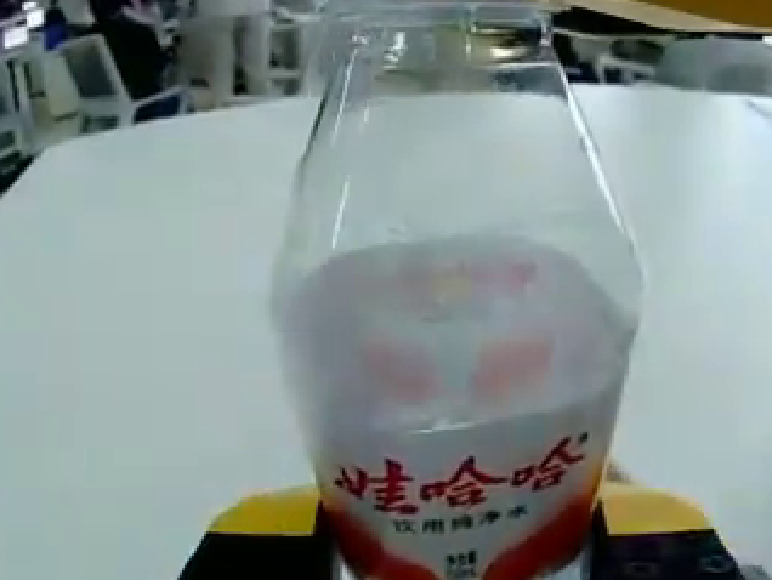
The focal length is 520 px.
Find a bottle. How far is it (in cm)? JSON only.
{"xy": [455, 268], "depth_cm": 6.6}
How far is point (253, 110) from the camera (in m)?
0.846
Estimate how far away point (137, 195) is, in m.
0.527
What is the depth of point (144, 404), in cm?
26.7
